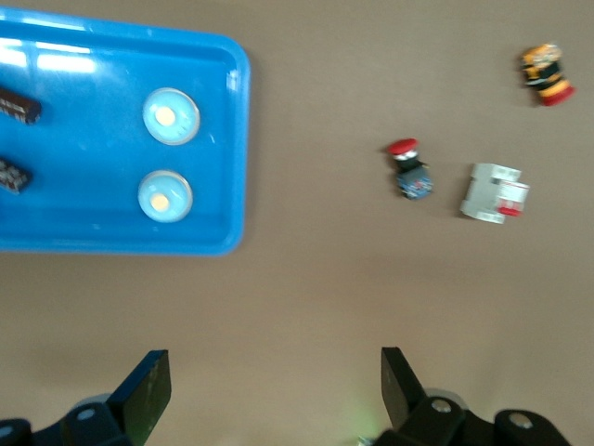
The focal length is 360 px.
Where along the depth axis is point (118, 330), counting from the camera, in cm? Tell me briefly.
About 50.8cm from the camera.
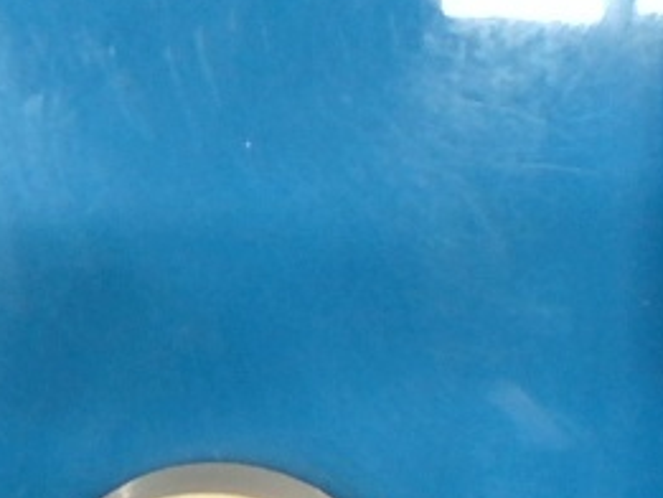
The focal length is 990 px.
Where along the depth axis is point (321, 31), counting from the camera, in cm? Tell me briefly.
About 14.8cm from the camera.
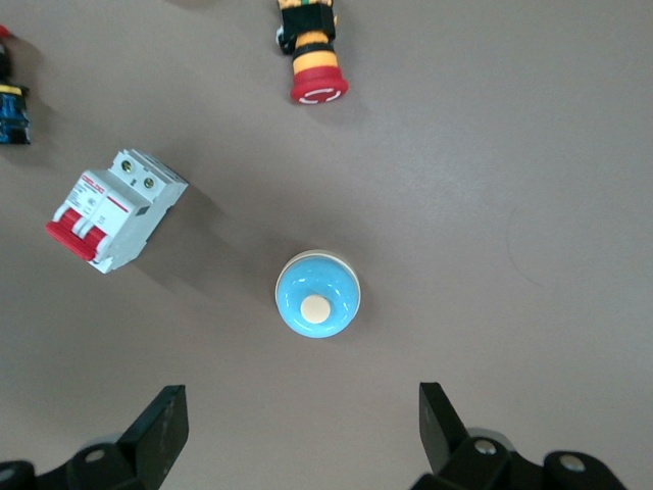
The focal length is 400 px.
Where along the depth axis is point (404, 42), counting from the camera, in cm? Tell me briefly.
About 26.8cm from the camera.
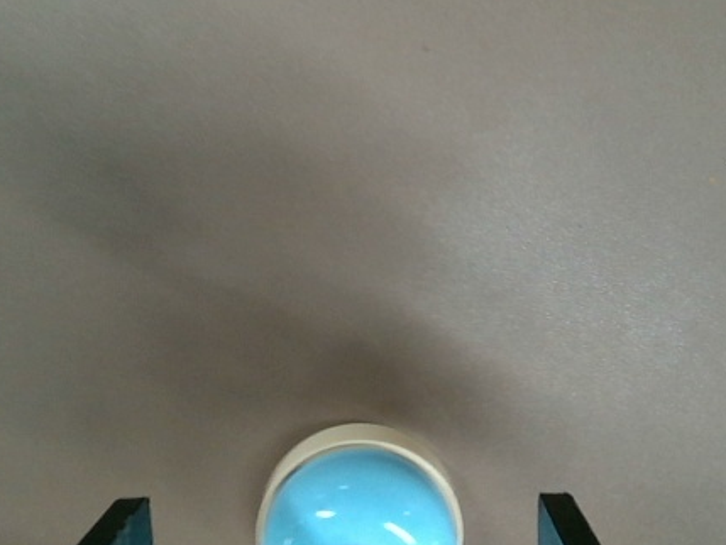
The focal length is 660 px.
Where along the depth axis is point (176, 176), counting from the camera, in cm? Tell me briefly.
About 20.3cm from the camera.
